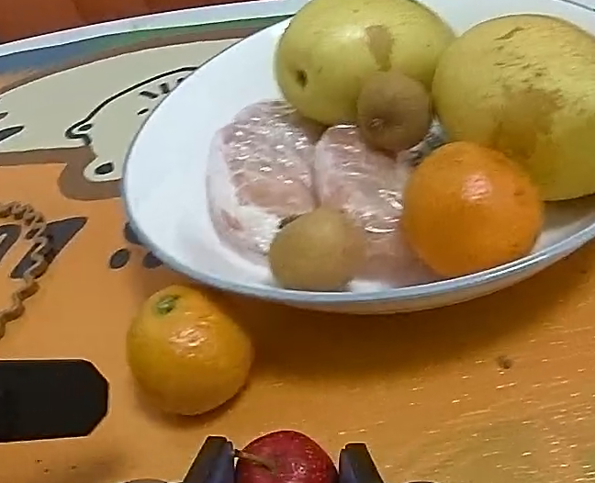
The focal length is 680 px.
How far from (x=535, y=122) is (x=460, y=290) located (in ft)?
0.196

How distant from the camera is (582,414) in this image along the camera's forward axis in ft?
0.572

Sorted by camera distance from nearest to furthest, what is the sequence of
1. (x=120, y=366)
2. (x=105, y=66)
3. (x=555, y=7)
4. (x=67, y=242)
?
(x=120, y=366) → (x=555, y=7) → (x=67, y=242) → (x=105, y=66)

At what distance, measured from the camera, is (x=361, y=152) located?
241mm

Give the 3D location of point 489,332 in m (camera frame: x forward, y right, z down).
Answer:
(0.205, 0.059, 0.028)

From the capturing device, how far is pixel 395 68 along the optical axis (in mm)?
251

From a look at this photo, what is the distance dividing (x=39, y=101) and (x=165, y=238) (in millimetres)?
289

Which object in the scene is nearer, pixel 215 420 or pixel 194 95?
pixel 215 420

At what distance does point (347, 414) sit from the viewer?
196 mm

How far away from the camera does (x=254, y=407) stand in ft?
0.680

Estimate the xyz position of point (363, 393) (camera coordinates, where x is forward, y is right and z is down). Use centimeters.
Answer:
(20.1, 2.0, 4.5)

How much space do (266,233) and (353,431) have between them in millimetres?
74

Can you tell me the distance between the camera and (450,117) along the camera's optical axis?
222 millimetres

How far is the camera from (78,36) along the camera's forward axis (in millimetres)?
546

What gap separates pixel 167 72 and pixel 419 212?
10.80 inches

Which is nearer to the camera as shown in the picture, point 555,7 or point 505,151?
point 505,151

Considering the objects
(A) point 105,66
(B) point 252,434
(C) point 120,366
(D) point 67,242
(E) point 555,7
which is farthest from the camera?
(A) point 105,66

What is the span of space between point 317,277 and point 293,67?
0.329ft

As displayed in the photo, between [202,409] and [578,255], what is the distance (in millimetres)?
134

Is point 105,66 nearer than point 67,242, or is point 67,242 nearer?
point 67,242

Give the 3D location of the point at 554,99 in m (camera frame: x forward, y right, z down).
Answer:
(0.191, 0.076, -0.043)

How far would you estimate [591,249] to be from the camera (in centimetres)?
22.0

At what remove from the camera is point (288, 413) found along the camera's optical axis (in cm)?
20.2
